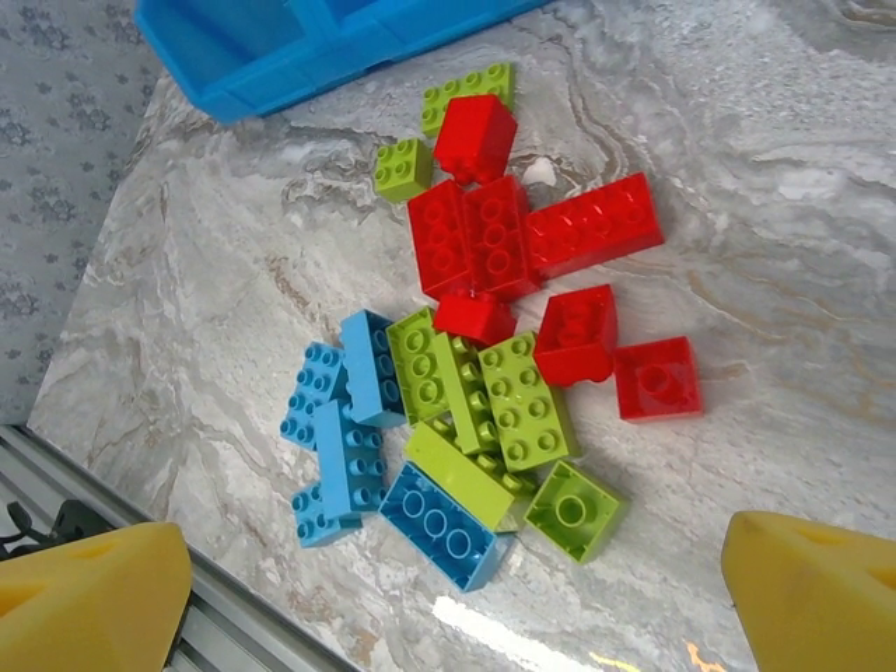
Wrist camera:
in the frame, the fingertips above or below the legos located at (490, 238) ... below
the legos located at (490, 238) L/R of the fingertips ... right
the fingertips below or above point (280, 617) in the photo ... above
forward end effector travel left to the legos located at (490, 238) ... 22.2 centimeters
